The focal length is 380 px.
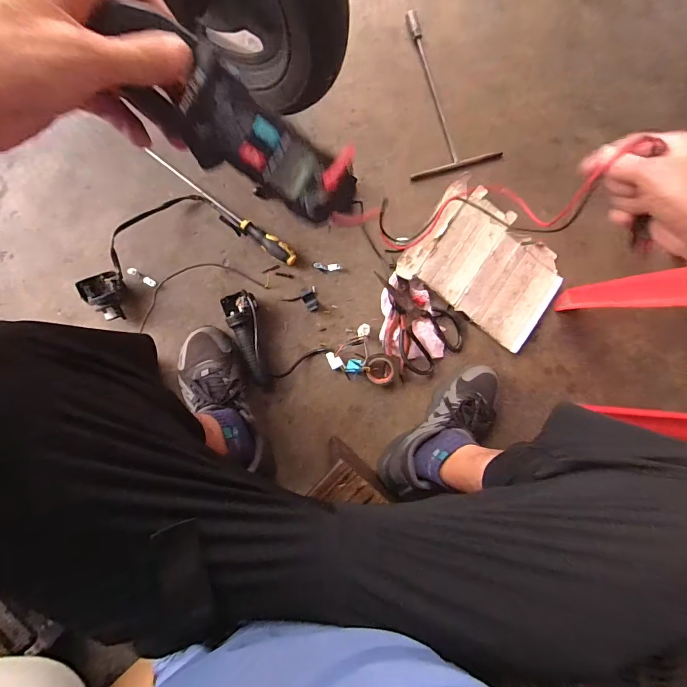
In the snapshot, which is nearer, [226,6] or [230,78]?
[230,78]

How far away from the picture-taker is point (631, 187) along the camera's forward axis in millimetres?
342

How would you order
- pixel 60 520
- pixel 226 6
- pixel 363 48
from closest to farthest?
pixel 60 520 < pixel 226 6 < pixel 363 48

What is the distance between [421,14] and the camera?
2.497 feet

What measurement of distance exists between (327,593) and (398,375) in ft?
1.414

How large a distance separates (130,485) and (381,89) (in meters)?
0.795

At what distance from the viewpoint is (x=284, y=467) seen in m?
0.703

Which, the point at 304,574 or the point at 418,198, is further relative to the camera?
the point at 418,198

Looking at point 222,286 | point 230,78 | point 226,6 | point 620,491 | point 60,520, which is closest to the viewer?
point 230,78

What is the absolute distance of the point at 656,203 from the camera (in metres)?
0.324

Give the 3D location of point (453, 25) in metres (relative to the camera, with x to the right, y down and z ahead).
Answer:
(0.219, -0.633, 0.759)

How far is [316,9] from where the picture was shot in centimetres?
46.8

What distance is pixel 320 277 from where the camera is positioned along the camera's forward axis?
2.339 ft

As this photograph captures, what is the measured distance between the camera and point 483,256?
0.750 metres

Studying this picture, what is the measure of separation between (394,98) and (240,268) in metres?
0.449

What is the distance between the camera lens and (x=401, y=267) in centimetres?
70.7

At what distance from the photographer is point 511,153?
78.3 centimetres

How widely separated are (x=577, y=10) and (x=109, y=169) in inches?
38.20

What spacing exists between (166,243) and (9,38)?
54.8 cm

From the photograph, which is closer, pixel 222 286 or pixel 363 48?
pixel 222 286

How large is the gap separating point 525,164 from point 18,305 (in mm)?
991

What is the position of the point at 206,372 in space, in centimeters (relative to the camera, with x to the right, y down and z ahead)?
(-22.2, 4.7, 62.1)

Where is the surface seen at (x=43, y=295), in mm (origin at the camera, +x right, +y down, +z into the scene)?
(-522, -84, 665)
